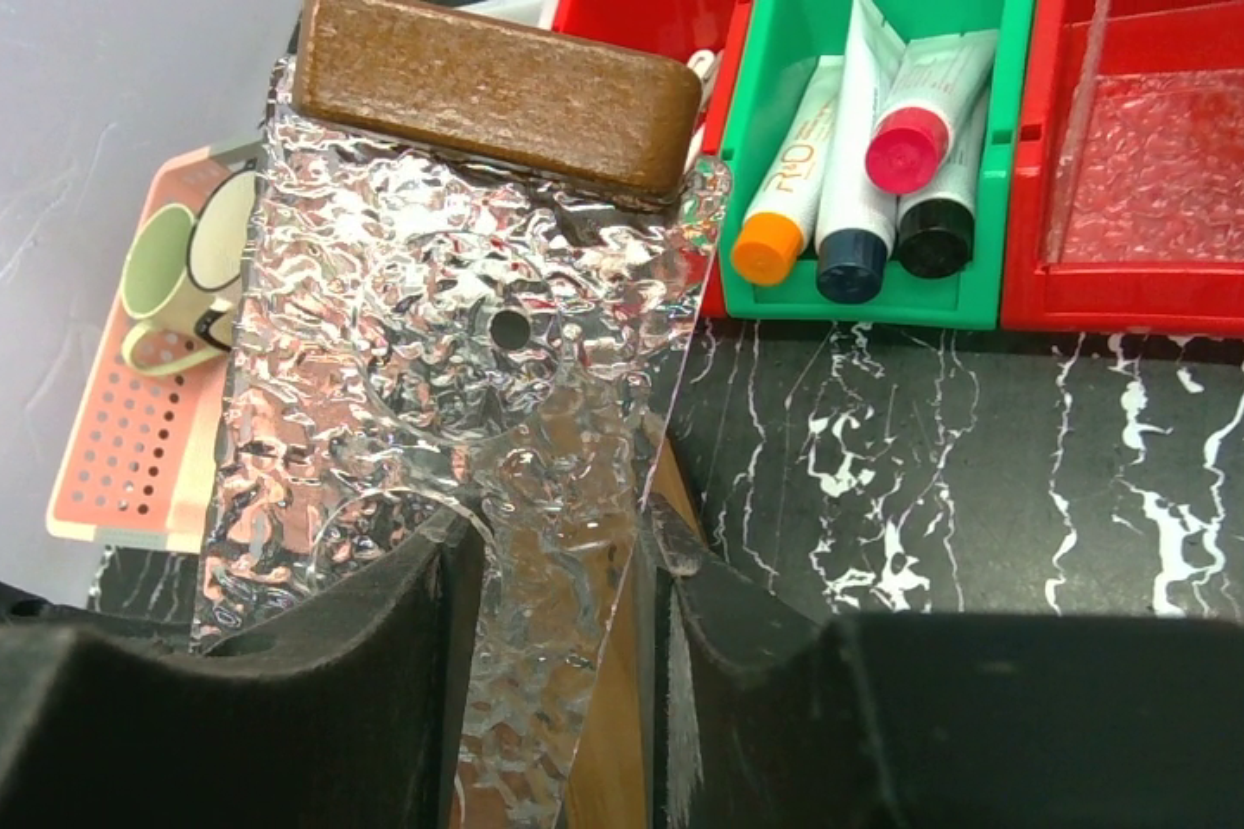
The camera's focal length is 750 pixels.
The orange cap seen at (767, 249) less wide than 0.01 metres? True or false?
false
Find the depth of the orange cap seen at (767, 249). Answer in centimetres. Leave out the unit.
32.5
